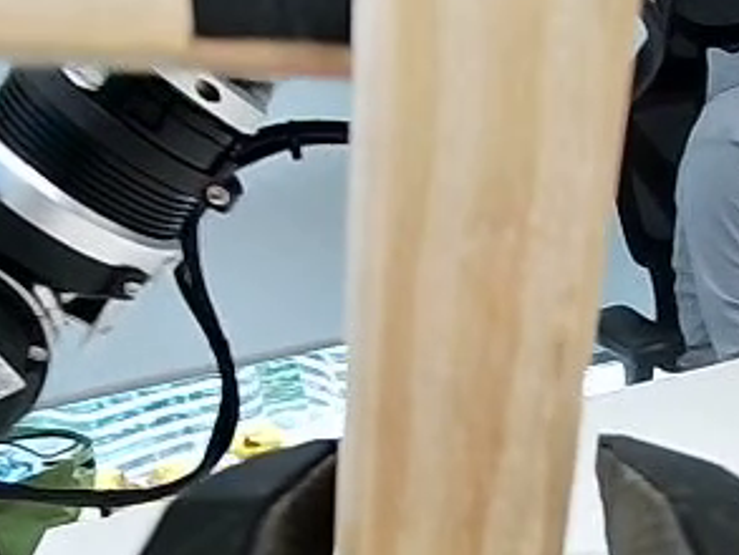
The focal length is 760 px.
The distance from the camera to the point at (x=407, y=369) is 7.4 cm.
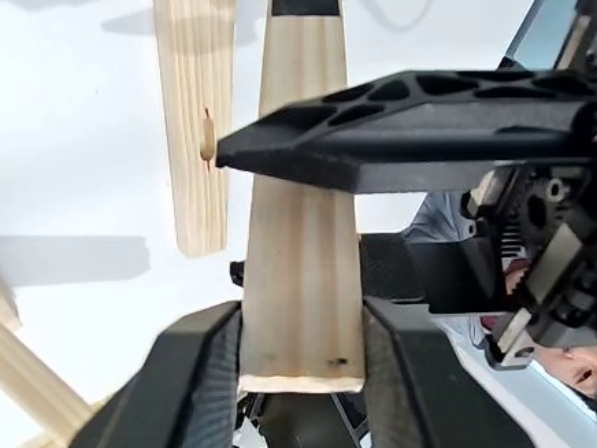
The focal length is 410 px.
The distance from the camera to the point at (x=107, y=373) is 38.4 cm.
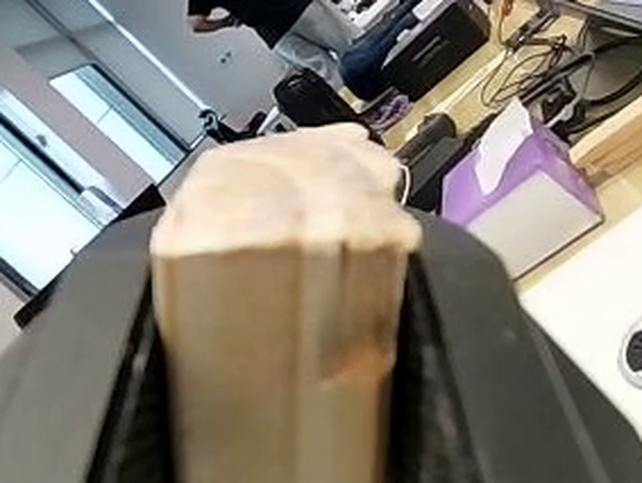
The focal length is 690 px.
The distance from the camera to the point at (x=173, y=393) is 7.2 cm.
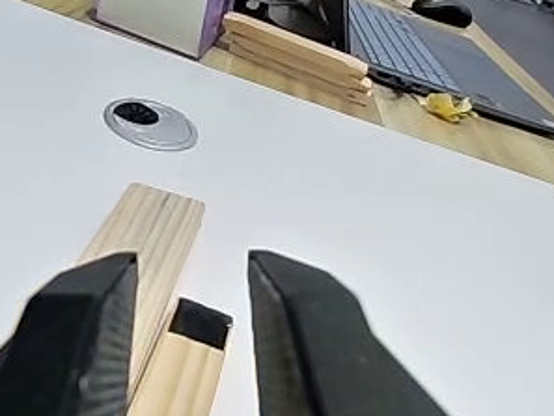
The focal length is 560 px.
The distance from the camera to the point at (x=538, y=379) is 27.0 cm.
